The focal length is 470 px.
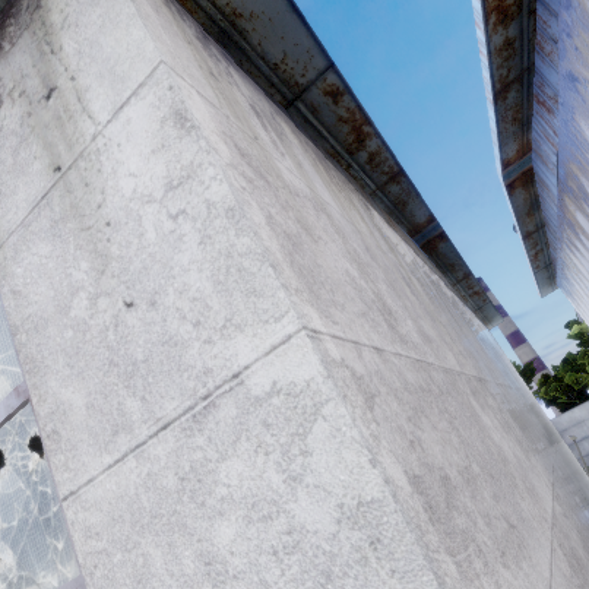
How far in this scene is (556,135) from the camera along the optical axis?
7232mm

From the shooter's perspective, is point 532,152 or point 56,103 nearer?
point 56,103

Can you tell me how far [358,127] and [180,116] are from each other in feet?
13.0

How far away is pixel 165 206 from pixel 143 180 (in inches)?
7.6

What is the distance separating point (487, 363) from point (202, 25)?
589 centimetres

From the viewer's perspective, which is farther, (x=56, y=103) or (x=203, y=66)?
(x=203, y=66)

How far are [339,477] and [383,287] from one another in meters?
2.14

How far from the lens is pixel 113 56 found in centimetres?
235

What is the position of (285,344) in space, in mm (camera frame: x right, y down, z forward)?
(-28, 179, 1592)

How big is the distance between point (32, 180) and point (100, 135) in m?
0.51

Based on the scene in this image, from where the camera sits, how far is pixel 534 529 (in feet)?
8.71

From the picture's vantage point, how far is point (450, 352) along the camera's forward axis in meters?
4.30

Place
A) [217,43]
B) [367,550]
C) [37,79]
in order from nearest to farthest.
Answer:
[367,550] < [37,79] < [217,43]

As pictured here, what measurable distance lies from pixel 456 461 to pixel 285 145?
246 centimetres

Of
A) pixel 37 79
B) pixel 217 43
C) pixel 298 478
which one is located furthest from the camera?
pixel 217 43

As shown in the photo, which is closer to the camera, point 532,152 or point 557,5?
point 557,5

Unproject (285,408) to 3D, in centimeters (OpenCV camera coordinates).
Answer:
(-3, 39, 154)

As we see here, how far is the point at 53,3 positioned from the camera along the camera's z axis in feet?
8.80

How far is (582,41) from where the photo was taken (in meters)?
4.95

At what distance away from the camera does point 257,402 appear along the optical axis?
160cm

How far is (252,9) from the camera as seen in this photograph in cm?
375

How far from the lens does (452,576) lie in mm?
1302

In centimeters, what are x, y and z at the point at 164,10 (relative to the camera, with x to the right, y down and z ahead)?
(-71, -153, 285)
